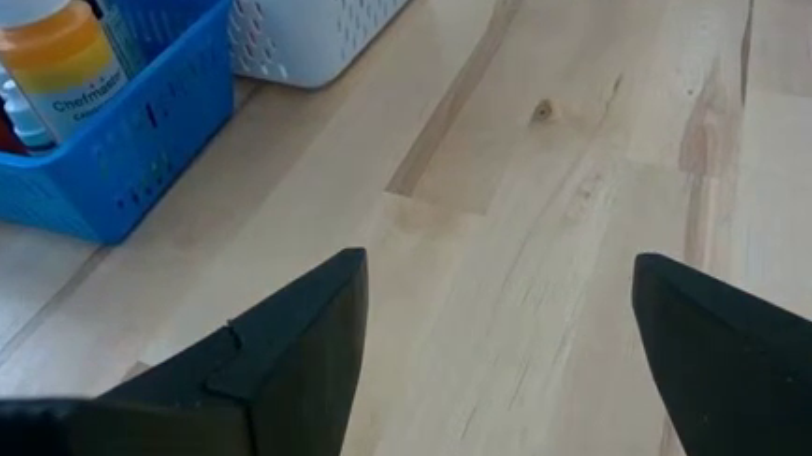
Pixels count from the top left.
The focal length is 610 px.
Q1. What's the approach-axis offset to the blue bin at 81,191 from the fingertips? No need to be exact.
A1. ~9 cm

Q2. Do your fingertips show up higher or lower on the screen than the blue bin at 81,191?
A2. lower

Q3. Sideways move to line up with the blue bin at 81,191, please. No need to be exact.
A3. left 14 cm

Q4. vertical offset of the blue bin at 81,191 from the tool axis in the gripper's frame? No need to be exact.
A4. down 2 cm

